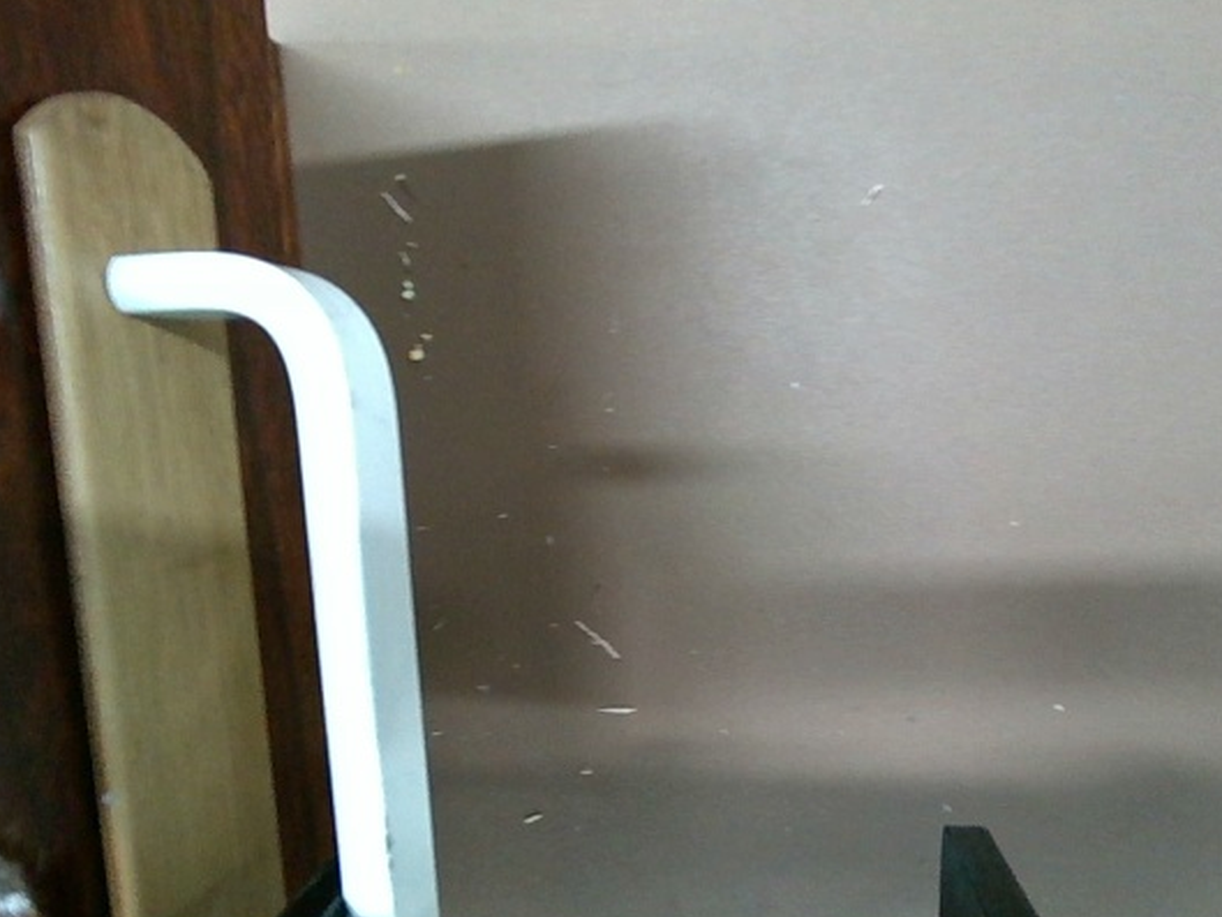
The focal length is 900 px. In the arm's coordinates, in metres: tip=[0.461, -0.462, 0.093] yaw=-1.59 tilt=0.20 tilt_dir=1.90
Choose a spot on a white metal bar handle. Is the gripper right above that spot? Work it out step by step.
White metal bar handle: pixel (361, 640)
Where the gripper would land: (768, 667)
Gap right in the image ≈ -0.029 m
Gap up in the image ≈ 0.052 m
Image right, in the arm's axes = (cos(yaw), sin(yaw)) = (cos(-1.59), sin(-1.59)) = (-0.019, -1.000)
Image up, in the arm's axes = (-sin(yaw), cos(yaw)) = (1.000, -0.019)
Move = gap right × image right + gap up × image up = -0.029 × (-0.019, -1.000) + 0.052 × (1.000, -0.019) = (0.053, 0.028) m
Goal = tip + move = (0.461, -0.462) + (0.053, 0.028) = (0.514, -0.434) m
Length of the move = √(0.053² + 0.028²) = 0.060 m
Lined up (within 0.02 m)? 0.060 ≥ 0.02, so no
